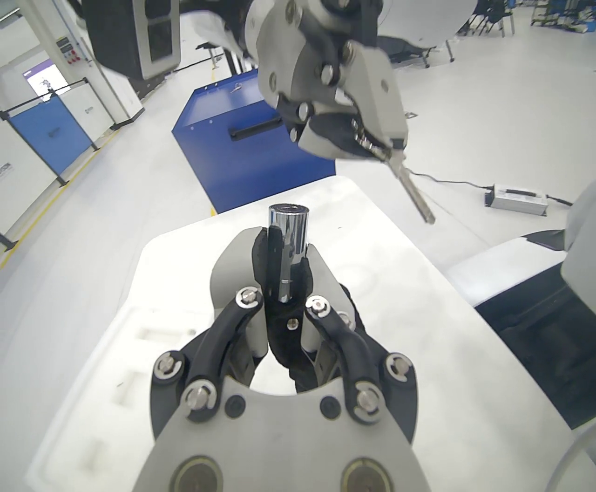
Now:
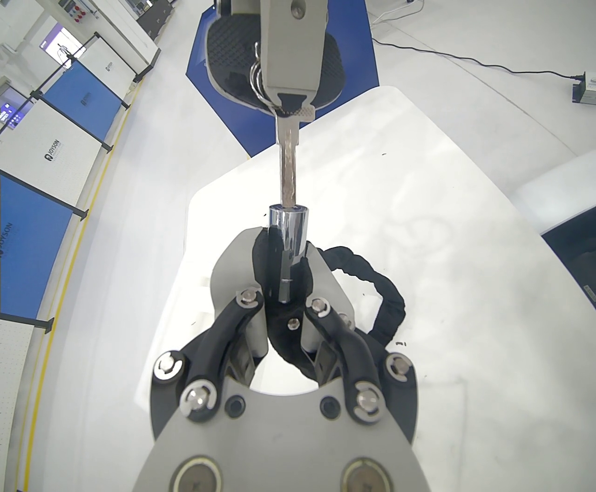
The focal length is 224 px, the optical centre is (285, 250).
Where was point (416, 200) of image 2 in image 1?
[367, 268]
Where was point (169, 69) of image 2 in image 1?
[149, 126]
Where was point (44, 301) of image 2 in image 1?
out of view
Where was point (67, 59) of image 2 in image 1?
[47, 93]
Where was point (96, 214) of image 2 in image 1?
[25, 247]
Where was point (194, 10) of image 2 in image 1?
[186, 86]
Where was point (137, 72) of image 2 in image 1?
[116, 122]
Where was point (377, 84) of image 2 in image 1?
[334, 173]
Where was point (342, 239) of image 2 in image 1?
hidden
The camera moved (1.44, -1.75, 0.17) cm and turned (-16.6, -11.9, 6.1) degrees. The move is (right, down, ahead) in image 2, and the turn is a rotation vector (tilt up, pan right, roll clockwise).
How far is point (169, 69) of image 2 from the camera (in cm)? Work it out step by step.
Match in image 1: (149, 126)
Lens distortion: too large to triangulate
Depth by eye ≈ 384.1 cm
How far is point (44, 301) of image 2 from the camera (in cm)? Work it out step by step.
Match in image 1: out of view, so can't triangulate
Depth by eye ≈ 233.8 cm
